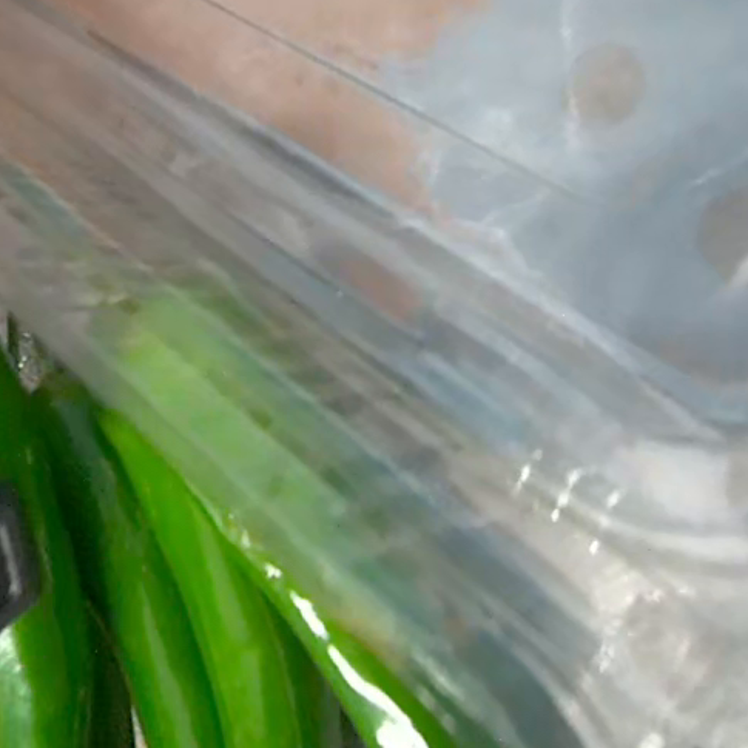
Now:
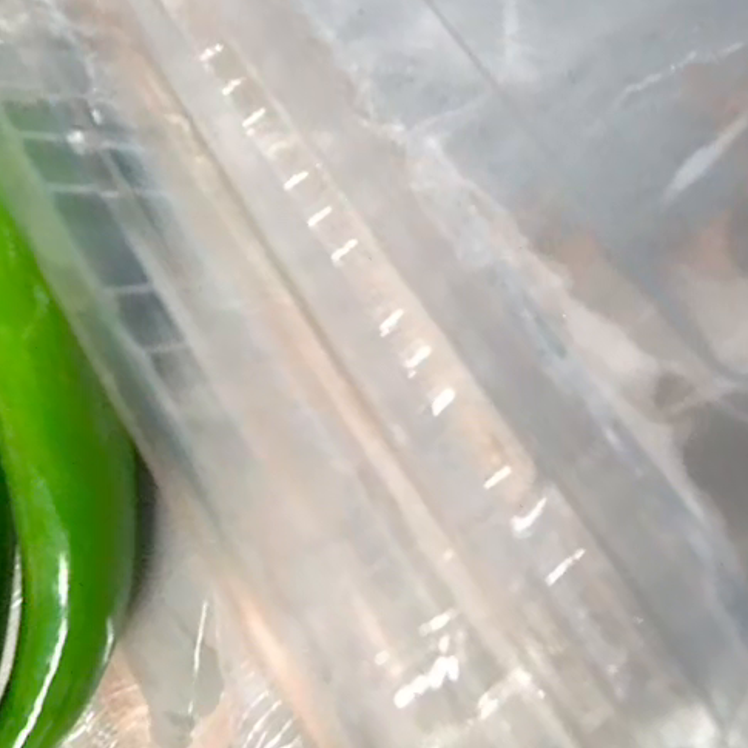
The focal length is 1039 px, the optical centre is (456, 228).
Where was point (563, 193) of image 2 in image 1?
[625, 284]
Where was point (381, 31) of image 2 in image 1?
[445, 127]
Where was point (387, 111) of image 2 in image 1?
[454, 206]
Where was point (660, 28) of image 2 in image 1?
[716, 125]
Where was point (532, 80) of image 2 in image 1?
[595, 174]
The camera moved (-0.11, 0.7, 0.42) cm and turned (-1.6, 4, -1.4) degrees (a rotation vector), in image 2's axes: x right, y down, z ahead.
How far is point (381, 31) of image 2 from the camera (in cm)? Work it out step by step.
Match in image 1: (445, 127)
Lens distortion: small, but non-square pixels can throw off triangulation
Depth by eye ~ 13.6 cm
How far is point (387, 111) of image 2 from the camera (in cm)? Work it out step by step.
Match in image 1: (454, 206)
Lens distortion: small, but non-square pixels can throw off triangulation
Depth by eye ~ 13.6 cm
